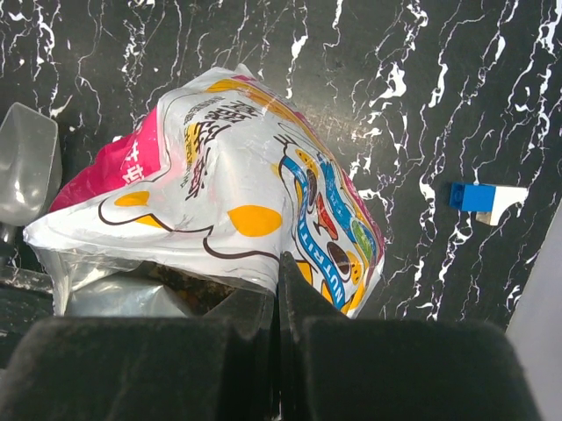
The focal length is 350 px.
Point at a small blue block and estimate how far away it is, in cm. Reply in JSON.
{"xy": [469, 197], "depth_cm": 41.2}
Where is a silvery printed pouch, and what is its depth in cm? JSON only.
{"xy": [225, 181], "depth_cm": 14.3}
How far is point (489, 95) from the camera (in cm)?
42.0
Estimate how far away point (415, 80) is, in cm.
41.4
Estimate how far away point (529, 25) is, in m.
0.41
